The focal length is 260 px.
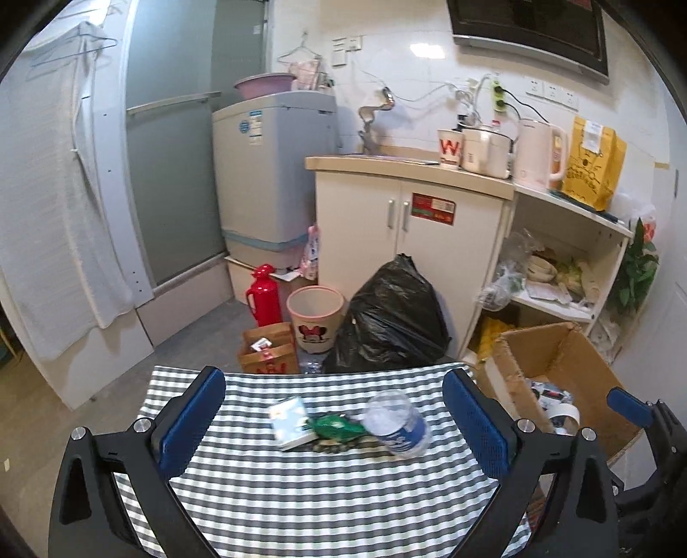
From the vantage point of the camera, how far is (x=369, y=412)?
11.46 inches

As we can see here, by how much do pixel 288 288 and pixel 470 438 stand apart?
1.141 meters

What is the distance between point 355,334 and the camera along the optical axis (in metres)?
0.932

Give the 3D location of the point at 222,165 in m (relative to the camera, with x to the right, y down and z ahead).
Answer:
(-0.517, -0.606, 1.055)

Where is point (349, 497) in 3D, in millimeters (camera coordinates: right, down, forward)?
(20, 246, 252)

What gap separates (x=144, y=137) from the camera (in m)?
0.774

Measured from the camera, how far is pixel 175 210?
1.056 m

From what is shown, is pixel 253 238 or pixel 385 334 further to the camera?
pixel 253 238

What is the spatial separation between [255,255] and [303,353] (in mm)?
508

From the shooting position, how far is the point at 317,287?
3.889 ft

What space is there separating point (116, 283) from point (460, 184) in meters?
1.330

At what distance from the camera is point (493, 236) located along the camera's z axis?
69.4cm

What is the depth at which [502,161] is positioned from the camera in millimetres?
624

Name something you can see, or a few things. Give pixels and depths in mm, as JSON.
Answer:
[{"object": "washing machine", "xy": [274, 172], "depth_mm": 924}, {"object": "blue label", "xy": [410, 435], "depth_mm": 265}, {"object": "red flask", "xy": [262, 295], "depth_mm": 1078}, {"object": "pink bin", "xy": [315, 317], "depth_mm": 1015}, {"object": "cardboard box", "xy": [554, 365], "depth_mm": 400}, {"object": "black rubbish bag", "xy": [390, 317], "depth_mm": 875}]

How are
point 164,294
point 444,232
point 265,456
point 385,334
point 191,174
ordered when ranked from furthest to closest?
point 164,294
point 191,174
point 385,334
point 444,232
point 265,456

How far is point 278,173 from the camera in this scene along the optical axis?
92.6 cm

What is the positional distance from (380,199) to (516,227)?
515mm

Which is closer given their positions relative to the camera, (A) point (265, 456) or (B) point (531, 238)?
(A) point (265, 456)
